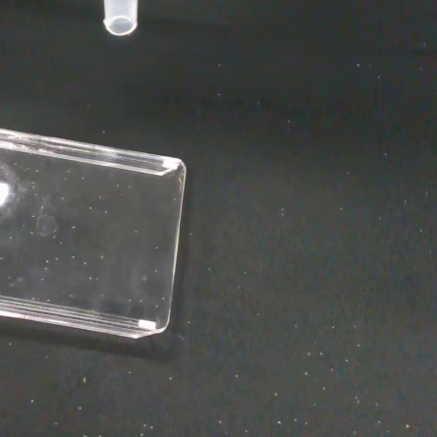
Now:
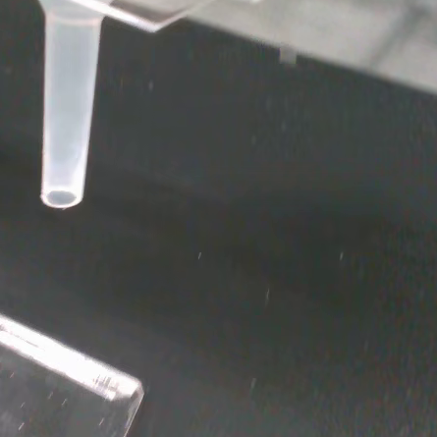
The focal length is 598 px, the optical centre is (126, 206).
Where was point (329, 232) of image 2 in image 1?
[345, 43]
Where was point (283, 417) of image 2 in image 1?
[312, 243]
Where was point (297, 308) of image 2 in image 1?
[317, 135]
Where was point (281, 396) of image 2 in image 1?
[308, 224]
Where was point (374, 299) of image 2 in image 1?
[392, 109]
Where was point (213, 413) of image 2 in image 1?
[249, 252]
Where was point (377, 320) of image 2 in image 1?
[395, 131]
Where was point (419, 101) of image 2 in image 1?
out of view
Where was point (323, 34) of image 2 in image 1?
out of view
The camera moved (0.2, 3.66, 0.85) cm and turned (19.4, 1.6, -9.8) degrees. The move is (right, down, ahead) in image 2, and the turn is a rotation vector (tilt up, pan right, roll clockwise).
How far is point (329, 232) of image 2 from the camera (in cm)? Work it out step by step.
In image 1: (345, 43)
Lens distortion: small
With the camera's turn undone = (345, 43) rotated by (-19.4, -1.6, 9.8) degrees = (328, 286)
Shift in y = 286 − 232 = 54 px
Pixels from centre = 286 − 206 = 80 px
Depth = (focal length × move down − pixels from centre × move ahead) ÷ shift = (598 × 3.66 − 80 × 0.85) ÷ 54 = (2188.68 − 68) ÷ 54 = 2120.68 ÷ 54 = 39.3 cm
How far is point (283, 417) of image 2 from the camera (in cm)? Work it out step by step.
In image 1: (312, 243)
Lens distortion: small
With the camera's turn undone = (312, 243) rotated by (-19.4, -1.6, 9.8) degrees = (282, 491)
Shift in y = 491 − 417 = 74 px
Pixels from centre = 491 − 206 = 285 px
Depth = (focal length × move down − pixels from centre × move ahead) ÷ shift = (598 × 3.66 − 285 × 0.85) ÷ 74 = (2188.68 − 242.25) ÷ 74 = 1946.43 ÷ 74 = 26.3 cm
